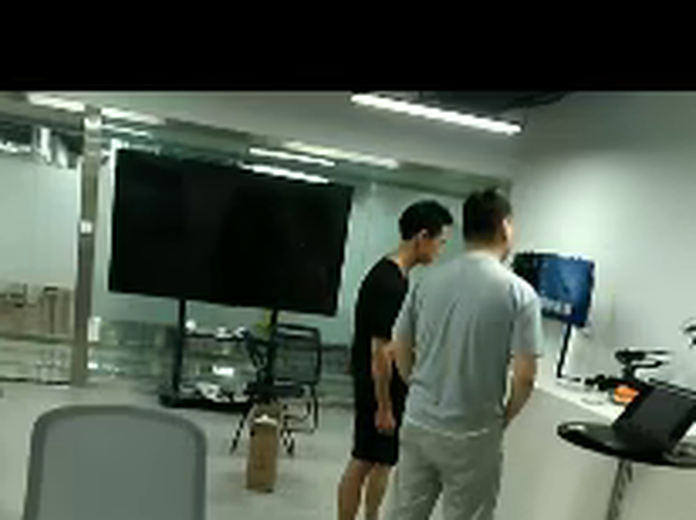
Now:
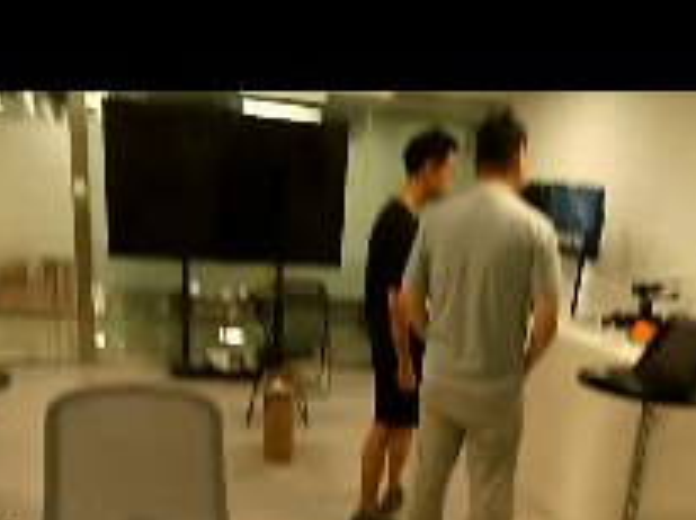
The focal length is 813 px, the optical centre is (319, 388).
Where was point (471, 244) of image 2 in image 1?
[450, 305]
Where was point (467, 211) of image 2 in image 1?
[449, 272]
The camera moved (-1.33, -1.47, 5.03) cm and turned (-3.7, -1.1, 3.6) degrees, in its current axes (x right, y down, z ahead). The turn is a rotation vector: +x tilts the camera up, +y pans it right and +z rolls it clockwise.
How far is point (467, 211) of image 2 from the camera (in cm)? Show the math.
In image 1: (449, 272)
Lens distortion: small
Corrected for the turn = (449, 272) rotated by (3.7, 1.1, -3.6) degrees = (457, 209)
Disparity in x = 457 − 467 = -10 px
Pixels from centre = 457 − 319 = 138 px
Depth = (focal length × move right − pixels from centre × move ahead) / disparity = (813 × (-1.33) − 138 × 5.03) / (-10) = (-1081.29 − 694.14) / (-10) = -1775.43 / (-10) = 177.5 cm
